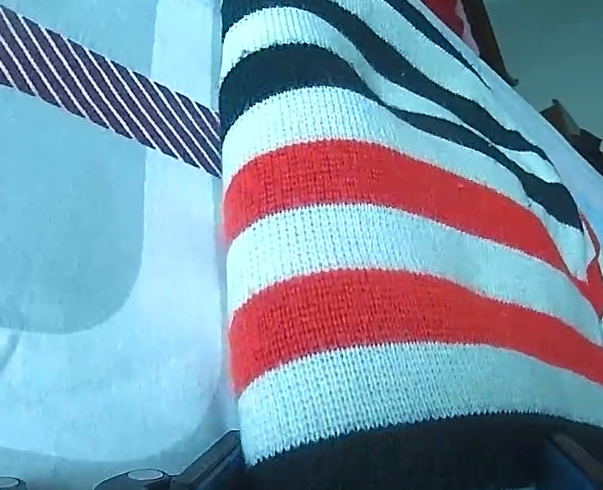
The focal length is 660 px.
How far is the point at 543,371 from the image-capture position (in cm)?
16.7

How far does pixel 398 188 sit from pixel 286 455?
73mm

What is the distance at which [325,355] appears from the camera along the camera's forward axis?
5.34 inches

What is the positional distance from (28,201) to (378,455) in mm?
97

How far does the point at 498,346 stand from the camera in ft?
0.519

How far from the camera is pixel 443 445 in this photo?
0.131 meters

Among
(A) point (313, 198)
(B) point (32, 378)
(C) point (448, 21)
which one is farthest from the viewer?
(C) point (448, 21)

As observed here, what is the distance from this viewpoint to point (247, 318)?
148mm

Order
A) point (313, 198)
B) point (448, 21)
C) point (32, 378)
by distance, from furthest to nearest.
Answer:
point (448, 21) → point (313, 198) → point (32, 378)

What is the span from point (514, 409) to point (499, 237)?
0.059 m

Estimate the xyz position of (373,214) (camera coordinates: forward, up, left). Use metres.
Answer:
(0.156, 0.007, -0.017)

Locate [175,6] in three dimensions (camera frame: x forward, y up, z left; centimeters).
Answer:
(21.5, 8.2, 4.5)

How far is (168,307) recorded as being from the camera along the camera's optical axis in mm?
162

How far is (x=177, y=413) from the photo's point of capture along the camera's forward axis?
0.150m

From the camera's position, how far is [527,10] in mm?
3136

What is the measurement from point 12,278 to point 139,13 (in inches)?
4.11

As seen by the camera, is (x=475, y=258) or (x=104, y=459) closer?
(x=104, y=459)

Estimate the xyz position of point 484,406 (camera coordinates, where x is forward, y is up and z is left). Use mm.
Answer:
(141, -36, -41)

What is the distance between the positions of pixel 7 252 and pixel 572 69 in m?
3.115

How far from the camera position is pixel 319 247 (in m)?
0.148

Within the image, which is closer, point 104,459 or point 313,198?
point 104,459

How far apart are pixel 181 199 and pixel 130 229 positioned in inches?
0.83

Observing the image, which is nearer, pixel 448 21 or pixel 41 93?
pixel 41 93
